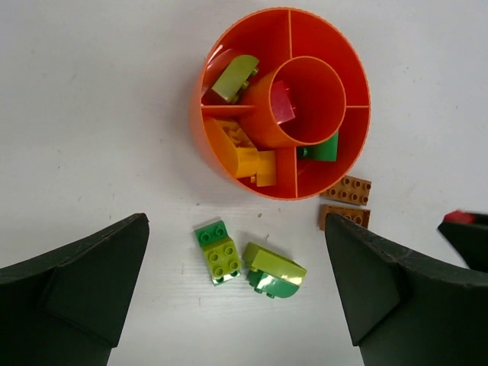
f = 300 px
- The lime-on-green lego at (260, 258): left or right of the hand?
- right
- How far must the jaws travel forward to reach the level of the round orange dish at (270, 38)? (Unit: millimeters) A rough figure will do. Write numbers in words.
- one hundred seventy-seven millimetres
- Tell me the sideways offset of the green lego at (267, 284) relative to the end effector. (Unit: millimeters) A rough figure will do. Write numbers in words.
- right twenty-eight millimetres
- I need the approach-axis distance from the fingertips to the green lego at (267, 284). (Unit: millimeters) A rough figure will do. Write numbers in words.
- thirty-six millimetres
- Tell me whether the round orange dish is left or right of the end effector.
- right
